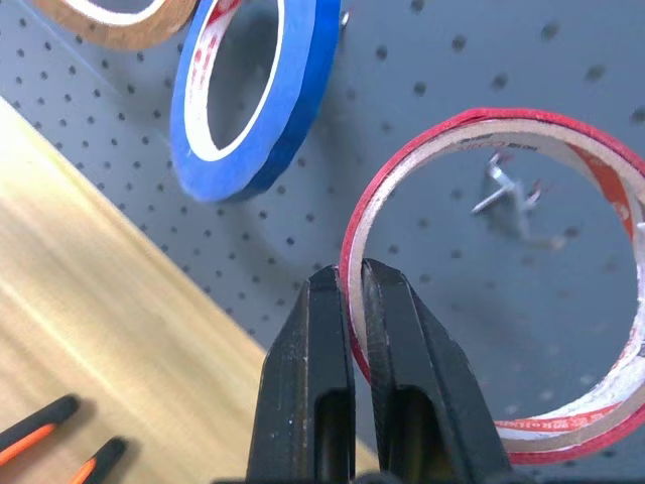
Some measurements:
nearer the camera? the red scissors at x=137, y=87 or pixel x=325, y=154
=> Red scissors not found.
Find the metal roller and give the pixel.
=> No metal roller in view.
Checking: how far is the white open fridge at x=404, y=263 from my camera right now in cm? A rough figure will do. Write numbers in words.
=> Not in the image.
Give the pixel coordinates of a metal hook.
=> x=508, y=186
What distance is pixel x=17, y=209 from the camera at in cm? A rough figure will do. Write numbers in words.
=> Twenty-nine centimetres.
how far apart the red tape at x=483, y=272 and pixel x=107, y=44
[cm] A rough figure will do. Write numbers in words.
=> Twenty-three centimetres.
